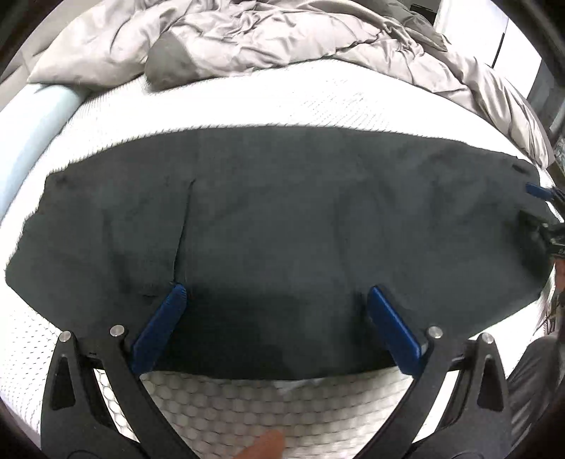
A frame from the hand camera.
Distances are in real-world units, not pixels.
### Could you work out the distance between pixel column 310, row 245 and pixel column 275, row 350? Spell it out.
seven centimetres

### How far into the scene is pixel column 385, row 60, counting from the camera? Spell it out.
forty-nine centimetres

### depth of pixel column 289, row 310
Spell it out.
twelve centimetres

